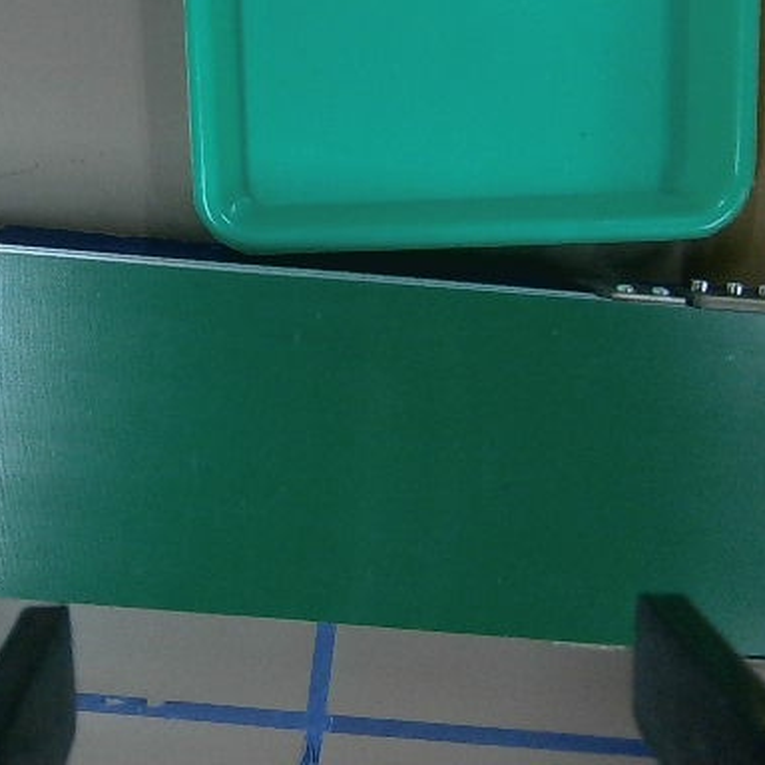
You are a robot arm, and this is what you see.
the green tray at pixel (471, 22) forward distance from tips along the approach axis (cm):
28.5
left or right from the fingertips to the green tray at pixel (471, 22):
right
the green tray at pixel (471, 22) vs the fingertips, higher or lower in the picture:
higher
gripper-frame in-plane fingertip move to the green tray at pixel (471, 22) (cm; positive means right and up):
(7.6, 14.9)
